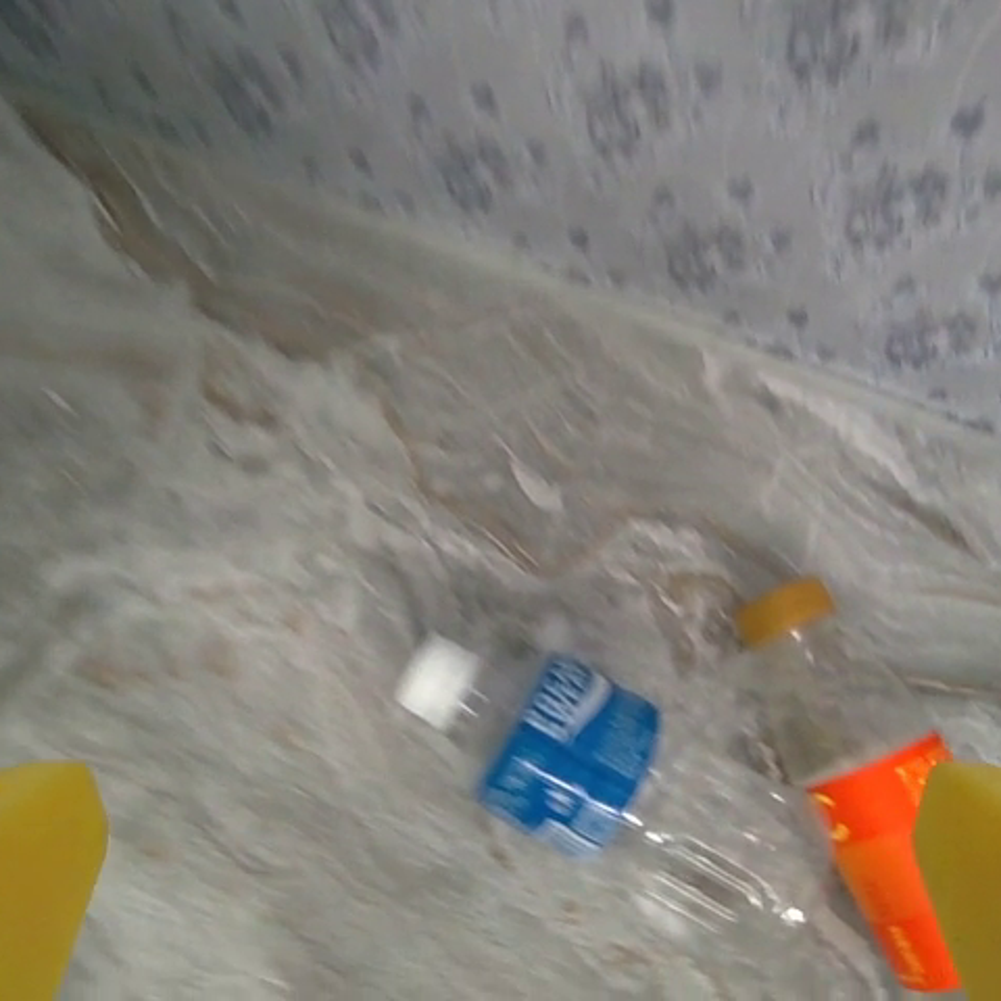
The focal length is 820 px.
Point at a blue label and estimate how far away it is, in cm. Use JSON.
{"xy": [572, 766], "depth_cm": 27.5}
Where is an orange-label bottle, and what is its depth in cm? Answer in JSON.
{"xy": [868, 803], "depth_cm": 29.6}
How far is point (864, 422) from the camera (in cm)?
41.0
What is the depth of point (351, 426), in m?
0.375
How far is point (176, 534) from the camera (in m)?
0.348
